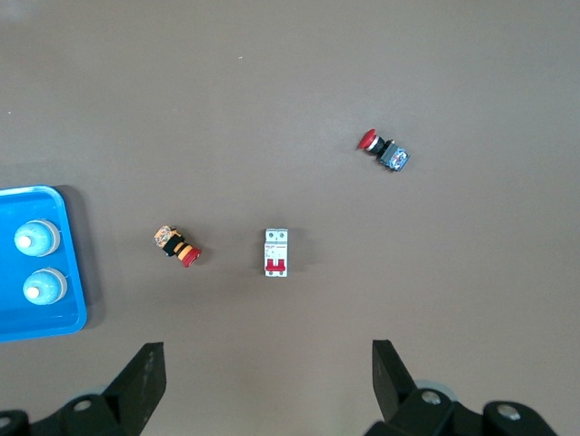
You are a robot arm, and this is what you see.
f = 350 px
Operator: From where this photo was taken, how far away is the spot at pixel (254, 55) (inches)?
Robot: 22.9
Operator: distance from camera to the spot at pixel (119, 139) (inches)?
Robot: 23.7
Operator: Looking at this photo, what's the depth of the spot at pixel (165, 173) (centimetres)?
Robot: 60.9
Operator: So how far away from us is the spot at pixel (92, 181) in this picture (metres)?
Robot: 0.612
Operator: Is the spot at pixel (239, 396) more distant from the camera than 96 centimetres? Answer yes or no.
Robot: no
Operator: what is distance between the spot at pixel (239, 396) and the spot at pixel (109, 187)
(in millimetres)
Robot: 451
